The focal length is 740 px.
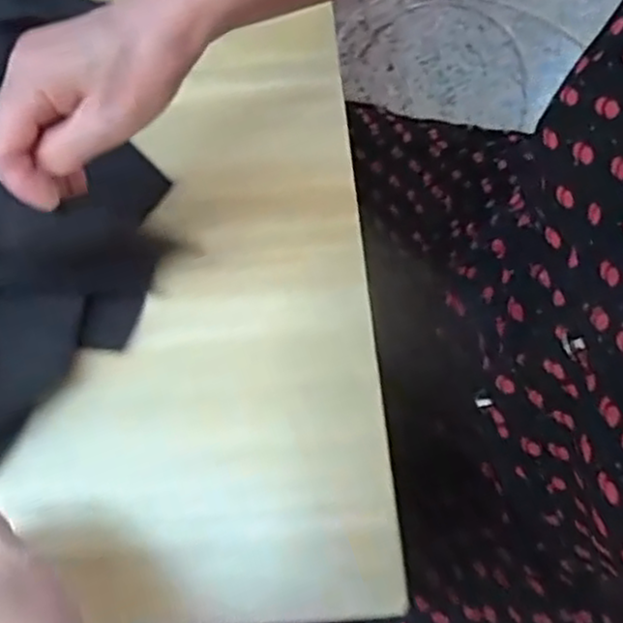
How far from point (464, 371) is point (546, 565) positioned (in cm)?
11.9

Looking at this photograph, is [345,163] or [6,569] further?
[345,163]

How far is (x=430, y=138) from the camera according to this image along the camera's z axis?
613 millimetres

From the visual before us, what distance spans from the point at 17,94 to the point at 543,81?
3.991ft

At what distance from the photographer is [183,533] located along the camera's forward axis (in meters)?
0.402

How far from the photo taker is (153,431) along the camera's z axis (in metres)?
0.416

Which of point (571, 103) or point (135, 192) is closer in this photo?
point (571, 103)

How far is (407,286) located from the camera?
607 millimetres

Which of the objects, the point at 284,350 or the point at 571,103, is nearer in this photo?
the point at 571,103

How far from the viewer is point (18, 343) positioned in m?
0.408

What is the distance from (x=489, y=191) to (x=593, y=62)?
0.300 m

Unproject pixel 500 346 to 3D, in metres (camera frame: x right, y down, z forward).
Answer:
(0.100, 0.016, 0.408)

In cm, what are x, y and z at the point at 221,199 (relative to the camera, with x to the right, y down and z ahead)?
(-5.7, -7.2, 45.8)

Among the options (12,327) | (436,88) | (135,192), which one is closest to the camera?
(12,327)

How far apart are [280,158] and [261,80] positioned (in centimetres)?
5.8

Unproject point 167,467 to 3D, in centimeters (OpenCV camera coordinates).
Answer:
(-7.7, 8.0, 41.1)

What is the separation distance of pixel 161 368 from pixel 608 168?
26.1 cm

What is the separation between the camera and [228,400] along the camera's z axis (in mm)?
422

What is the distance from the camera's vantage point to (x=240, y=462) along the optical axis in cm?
41.3

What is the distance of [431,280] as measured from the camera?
0.596 metres

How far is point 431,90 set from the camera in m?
1.328

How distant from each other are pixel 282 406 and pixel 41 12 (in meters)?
0.288

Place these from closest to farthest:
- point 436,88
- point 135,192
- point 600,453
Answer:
point 600,453 < point 135,192 < point 436,88
